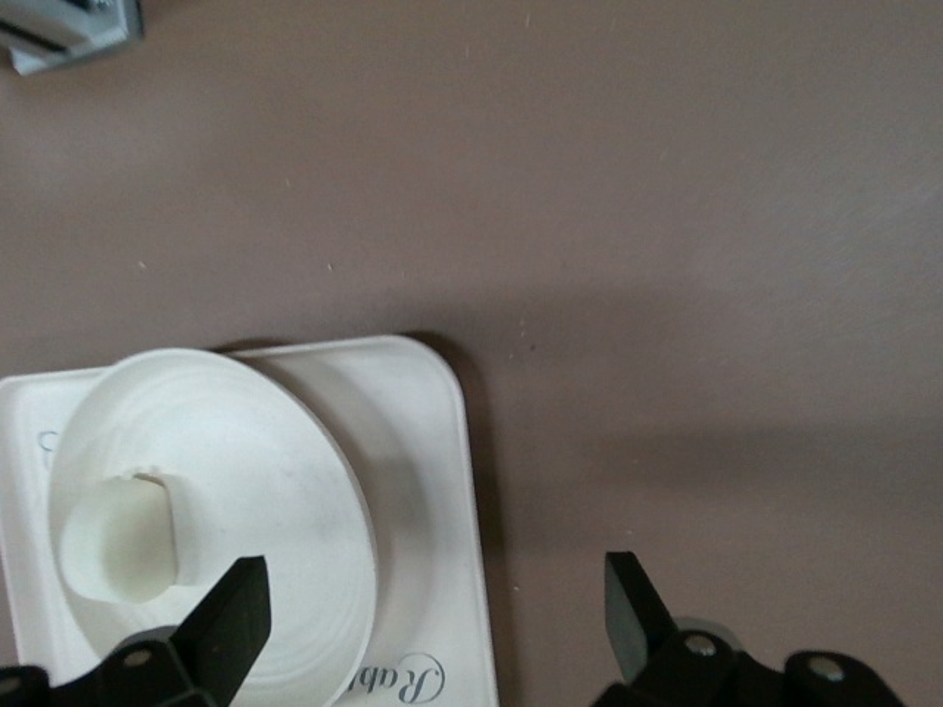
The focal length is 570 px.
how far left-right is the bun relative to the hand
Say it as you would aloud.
Fifteen centimetres left

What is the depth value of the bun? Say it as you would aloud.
Twenty-six centimetres

